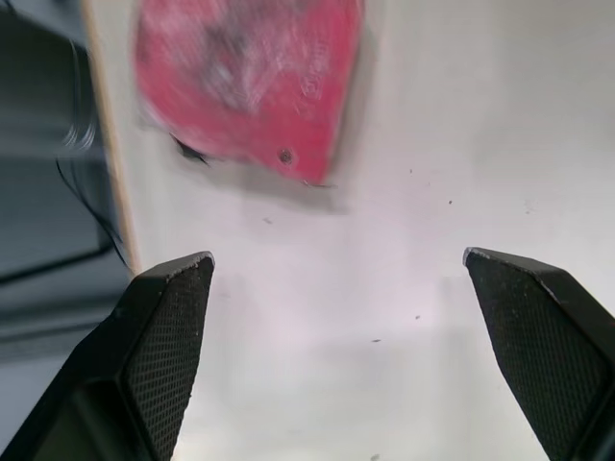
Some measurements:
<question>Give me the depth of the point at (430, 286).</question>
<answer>122 millimetres</answer>
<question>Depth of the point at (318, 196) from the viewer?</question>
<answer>119 millimetres</answer>
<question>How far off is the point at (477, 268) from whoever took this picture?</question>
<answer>99 millimetres</answer>
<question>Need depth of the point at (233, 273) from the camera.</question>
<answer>121 millimetres</answer>
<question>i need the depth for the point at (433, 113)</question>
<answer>116 millimetres</answer>
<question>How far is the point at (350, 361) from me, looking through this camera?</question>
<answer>126 millimetres</answer>
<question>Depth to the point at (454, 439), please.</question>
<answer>120 millimetres</answer>
